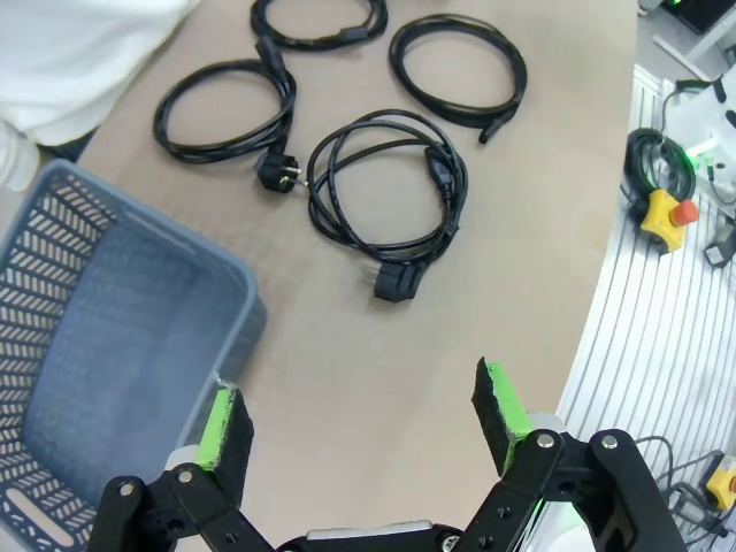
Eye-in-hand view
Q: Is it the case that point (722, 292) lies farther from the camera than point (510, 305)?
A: Yes
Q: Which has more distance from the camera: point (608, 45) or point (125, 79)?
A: Point (608, 45)
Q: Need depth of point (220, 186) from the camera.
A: Approx. 0.399 meters
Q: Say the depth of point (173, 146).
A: Approx. 0.387 meters
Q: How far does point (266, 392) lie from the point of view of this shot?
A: Approx. 0.368 meters
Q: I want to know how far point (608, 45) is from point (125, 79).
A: Approx. 0.687 meters
